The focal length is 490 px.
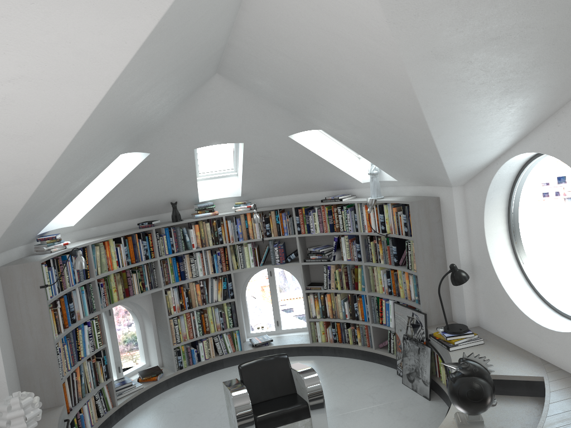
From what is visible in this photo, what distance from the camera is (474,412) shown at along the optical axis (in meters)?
3.56

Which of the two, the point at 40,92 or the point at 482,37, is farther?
the point at 482,37

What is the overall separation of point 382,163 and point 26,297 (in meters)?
3.71

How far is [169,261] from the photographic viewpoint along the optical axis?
20.8ft

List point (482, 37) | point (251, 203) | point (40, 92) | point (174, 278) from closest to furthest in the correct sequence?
1. point (40, 92)
2. point (482, 37)
3. point (174, 278)
4. point (251, 203)

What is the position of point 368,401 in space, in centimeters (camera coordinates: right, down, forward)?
(88, 216, 527)

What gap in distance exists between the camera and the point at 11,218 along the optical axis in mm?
3433

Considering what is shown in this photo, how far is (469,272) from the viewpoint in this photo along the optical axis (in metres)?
5.07

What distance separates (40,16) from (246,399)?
3.59 m

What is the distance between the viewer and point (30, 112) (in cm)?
231

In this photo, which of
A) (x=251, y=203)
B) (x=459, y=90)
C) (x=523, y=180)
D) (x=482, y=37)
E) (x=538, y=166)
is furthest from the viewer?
(x=538, y=166)

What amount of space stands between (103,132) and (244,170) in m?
3.17

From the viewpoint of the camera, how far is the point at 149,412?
18.7 ft

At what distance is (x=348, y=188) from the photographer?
6430mm

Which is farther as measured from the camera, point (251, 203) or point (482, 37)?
point (251, 203)

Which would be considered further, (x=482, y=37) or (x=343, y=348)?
(x=343, y=348)

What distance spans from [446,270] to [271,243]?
2.32 metres

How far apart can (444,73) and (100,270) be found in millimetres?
4349

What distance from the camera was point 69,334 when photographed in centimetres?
496

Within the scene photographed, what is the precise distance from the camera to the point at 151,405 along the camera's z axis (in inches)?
230

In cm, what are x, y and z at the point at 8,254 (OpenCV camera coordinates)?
(-260, 52, 464)

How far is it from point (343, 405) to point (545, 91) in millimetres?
3689

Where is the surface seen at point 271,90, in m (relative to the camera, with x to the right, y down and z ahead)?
(-0.13, -0.97, 4.37)
